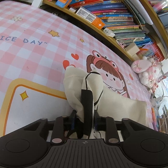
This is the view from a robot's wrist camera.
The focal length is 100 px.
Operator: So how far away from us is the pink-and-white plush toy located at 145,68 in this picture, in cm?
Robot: 48.1
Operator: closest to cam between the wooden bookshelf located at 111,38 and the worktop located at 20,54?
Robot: worktop
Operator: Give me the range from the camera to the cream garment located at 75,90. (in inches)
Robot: 5.7
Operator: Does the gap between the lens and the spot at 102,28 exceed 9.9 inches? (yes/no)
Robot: yes
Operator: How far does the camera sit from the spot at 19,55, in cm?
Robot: 15.1
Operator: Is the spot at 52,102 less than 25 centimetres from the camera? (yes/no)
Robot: yes
